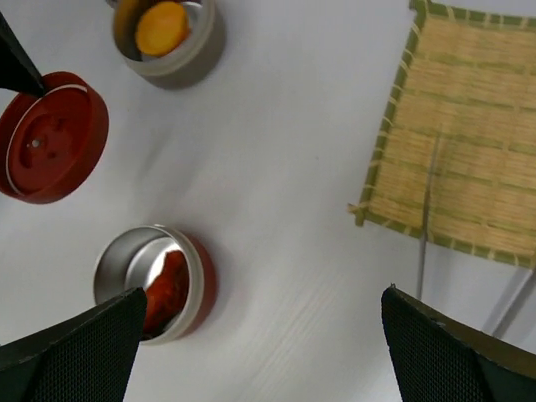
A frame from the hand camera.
How far is the round red lid laterally from where the fingertips are? In centimetres, please. No need to be exact. Tell me briefly.
18 cm to the left, more or less.
Sideways distance, fingertips to the metal bowl seen at column 183, row 67? In centimetres, please. No need to be exact. Reply in plain English.
Roughly 9 cm to the left for the metal bowl seen at column 183, row 67.
teleop check: sideways distance from claw to the steel bowl seen at column 129, row 264? In centimetres, please. No need to be exact. Tell me briefly.
Approximately 14 cm to the left.
